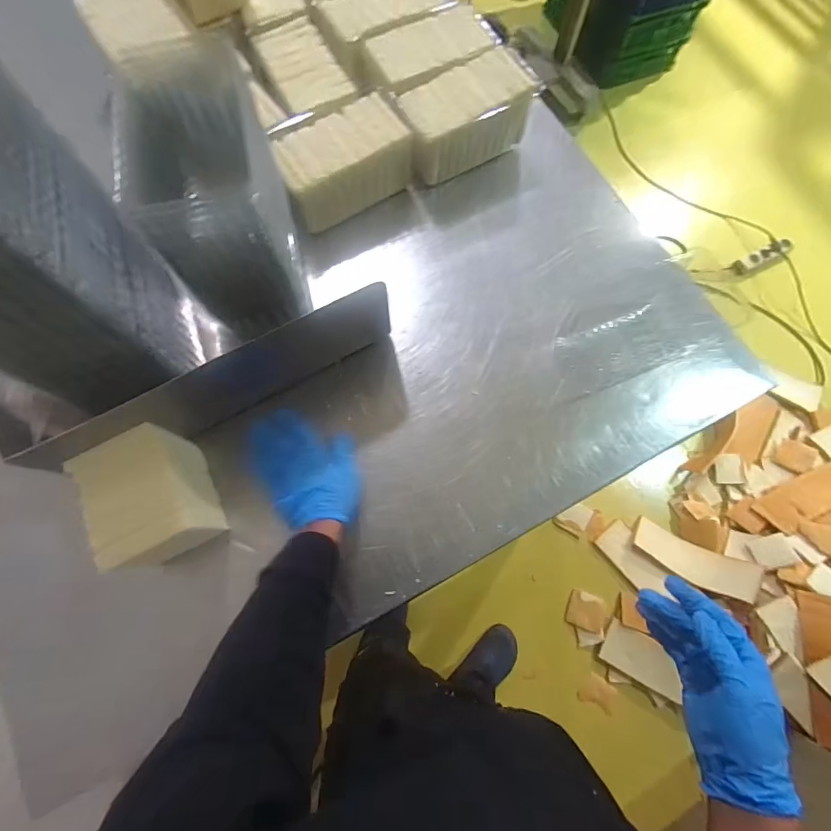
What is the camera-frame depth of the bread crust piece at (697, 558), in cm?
126.5
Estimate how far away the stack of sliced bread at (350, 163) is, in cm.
63.7
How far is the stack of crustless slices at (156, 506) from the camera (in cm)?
48.6
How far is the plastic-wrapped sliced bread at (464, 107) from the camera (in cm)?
65.8
